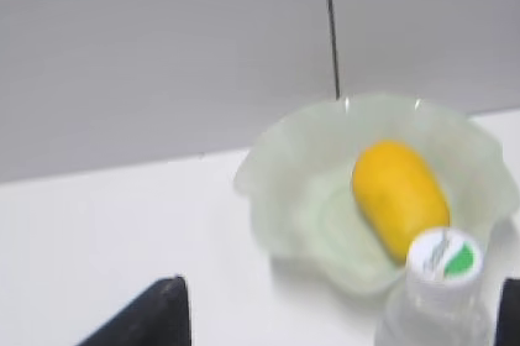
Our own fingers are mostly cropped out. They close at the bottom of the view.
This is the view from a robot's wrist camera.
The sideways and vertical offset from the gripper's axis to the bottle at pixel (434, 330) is 41 millimeters to the right and 81 millimeters down.
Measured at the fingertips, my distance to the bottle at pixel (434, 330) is 144 millimeters.
